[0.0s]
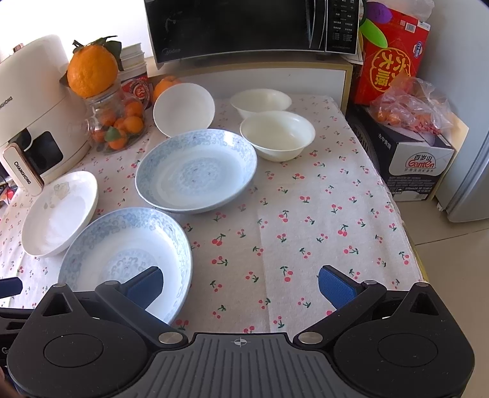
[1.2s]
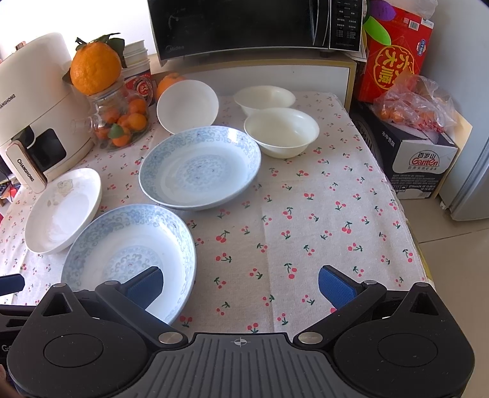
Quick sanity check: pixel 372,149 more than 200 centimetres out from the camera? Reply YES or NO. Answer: NO
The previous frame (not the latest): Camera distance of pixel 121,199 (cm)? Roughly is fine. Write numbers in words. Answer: thirty-three centimetres
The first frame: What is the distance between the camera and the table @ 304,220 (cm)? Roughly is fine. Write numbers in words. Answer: twenty-nine centimetres
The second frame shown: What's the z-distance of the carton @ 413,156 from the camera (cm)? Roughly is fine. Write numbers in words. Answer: fifty-five centimetres
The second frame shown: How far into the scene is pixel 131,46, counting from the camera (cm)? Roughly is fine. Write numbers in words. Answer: forty centimetres
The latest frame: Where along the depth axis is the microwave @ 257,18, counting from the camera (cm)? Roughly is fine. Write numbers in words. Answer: thirty-nine centimetres
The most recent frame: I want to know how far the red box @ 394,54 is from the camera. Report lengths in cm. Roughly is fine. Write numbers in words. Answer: fifty-two centimetres
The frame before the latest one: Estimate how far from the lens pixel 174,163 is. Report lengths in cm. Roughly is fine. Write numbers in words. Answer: thirty-seven centimetres
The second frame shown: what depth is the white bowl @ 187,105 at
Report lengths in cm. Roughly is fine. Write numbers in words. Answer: forty-one centimetres
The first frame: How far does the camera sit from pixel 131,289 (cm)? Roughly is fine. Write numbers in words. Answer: nine centimetres
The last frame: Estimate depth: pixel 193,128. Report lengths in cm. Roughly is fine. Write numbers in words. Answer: thirty-nine centimetres
